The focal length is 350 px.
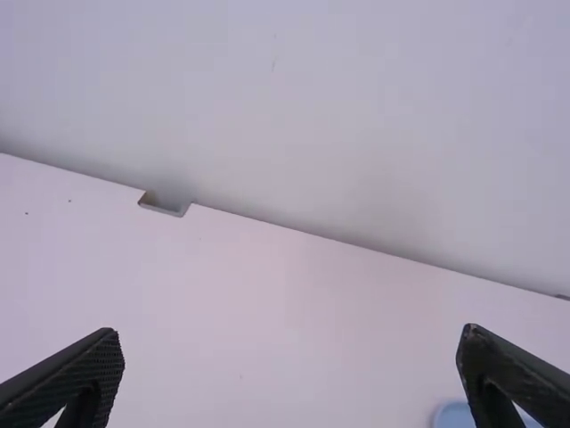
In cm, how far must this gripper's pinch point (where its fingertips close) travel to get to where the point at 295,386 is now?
26.8

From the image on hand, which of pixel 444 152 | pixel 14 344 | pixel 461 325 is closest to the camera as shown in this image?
pixel 14 344

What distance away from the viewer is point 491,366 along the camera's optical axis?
0.079m

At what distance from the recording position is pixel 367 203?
44.8cm

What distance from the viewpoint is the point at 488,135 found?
14.04 inches

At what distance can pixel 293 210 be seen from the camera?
482mm

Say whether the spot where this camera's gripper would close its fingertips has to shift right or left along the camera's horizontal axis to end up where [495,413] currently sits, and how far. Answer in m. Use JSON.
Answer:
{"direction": "right", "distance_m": 0.048}

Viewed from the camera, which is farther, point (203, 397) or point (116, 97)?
point (116, 97)

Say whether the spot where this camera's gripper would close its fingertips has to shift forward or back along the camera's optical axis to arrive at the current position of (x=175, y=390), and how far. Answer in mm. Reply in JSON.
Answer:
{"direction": "forward", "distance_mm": 216}

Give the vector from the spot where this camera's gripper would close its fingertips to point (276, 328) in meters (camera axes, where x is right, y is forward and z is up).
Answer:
(-0.011, 0.276, -0.082)

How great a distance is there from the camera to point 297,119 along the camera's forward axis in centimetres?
38.9

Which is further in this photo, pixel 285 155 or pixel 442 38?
pixel 285 155

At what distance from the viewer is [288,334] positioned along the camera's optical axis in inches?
14.45

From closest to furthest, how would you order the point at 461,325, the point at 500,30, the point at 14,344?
the point at 500,30, the point at 14,344, the point at 461,325

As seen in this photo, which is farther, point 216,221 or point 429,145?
point 216,221

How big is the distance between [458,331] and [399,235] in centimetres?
13.7

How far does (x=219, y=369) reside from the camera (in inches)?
13.01

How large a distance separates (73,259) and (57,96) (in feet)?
0.689

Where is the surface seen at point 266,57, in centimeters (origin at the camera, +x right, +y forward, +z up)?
(-1.9, 34.9, 16.1)

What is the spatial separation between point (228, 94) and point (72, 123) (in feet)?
0.760

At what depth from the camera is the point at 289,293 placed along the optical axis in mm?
404

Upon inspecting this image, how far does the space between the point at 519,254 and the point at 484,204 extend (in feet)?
0.336

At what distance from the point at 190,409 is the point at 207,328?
0.077 m

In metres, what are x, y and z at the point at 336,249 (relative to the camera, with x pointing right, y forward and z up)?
(0.066, 0.465, -0.041)

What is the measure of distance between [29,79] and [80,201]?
0.523ft

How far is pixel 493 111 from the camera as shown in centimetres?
33.9

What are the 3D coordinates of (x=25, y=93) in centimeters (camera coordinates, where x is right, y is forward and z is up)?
(-33.3, 44.1, 15.9)
